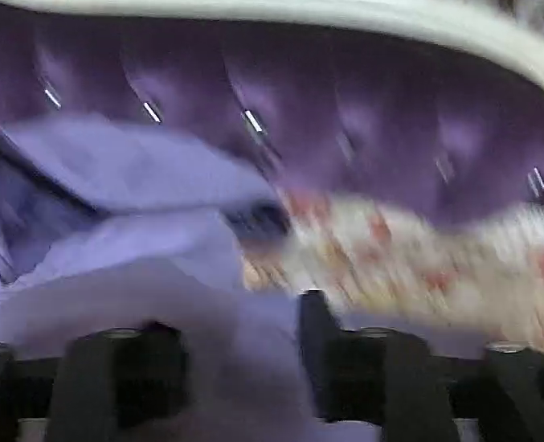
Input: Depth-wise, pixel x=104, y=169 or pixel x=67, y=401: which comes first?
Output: Pixel x=67, y=401.
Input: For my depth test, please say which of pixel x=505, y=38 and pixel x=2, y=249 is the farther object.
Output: Pixel x=505, y=38.
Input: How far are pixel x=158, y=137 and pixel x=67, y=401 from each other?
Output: ~16.8 inches.
